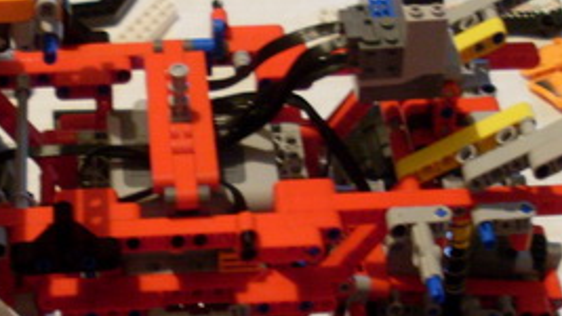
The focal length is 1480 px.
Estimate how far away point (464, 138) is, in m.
0.572
